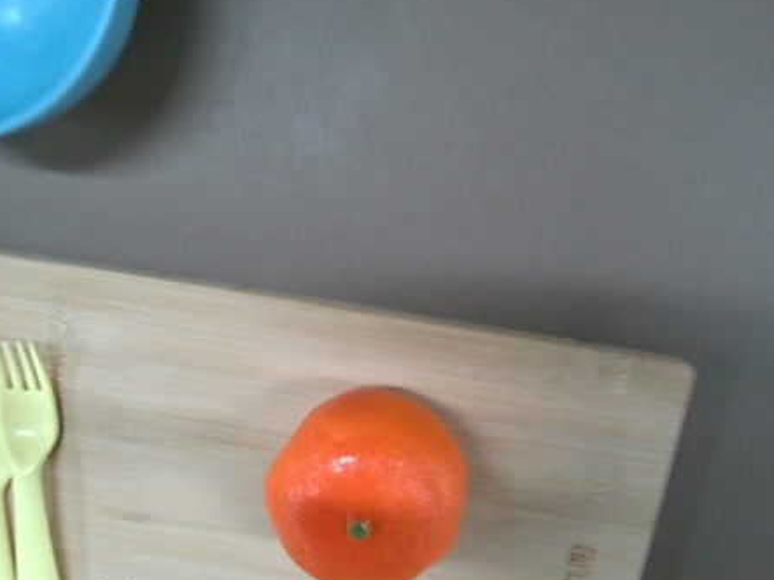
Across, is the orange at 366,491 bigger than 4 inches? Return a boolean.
False
